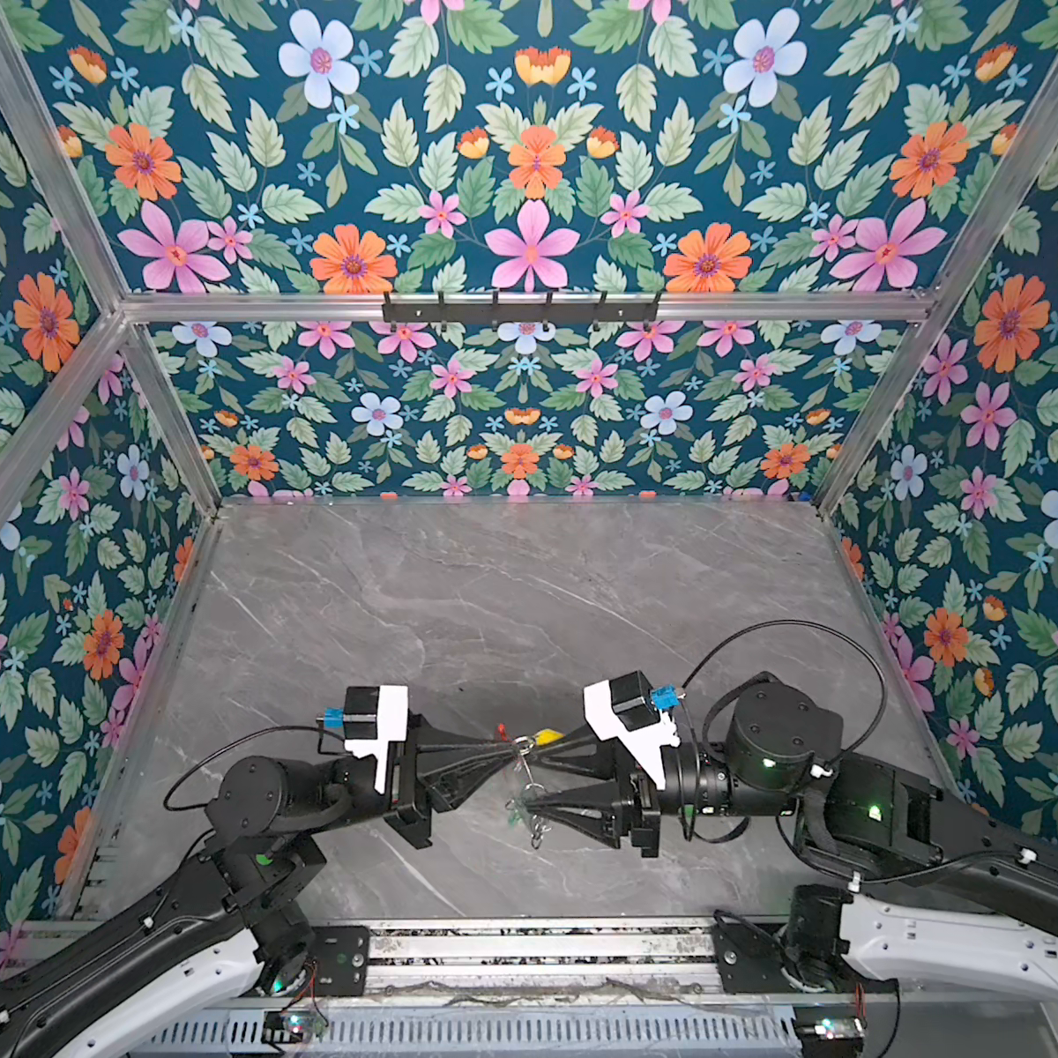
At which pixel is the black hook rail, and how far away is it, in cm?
(497, 311), 94.5 cm
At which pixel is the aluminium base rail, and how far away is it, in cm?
(462, 964), 76.9 cm
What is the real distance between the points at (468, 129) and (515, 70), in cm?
8.0
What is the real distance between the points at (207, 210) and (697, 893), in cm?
108.3
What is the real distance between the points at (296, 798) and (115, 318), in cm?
79.1
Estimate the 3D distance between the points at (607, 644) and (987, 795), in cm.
54.9
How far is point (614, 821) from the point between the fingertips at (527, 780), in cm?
7.5
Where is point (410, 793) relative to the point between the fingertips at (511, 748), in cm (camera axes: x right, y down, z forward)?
-7.9, 2.6, -2.9
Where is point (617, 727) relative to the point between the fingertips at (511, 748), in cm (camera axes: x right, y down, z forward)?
7.4, -3.3, -6.1
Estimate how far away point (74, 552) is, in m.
0.895
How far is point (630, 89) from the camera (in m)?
0.748
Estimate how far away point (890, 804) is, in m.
0.465
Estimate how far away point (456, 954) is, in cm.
77.1
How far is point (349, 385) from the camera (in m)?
1.074
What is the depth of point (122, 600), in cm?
101.1
